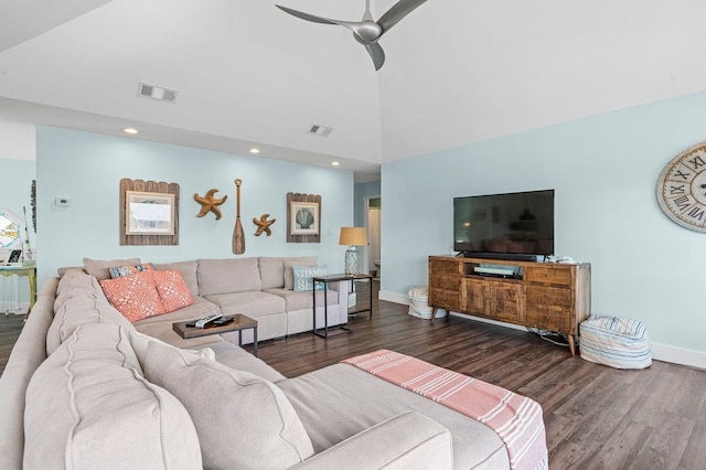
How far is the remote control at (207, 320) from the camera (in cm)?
273.6
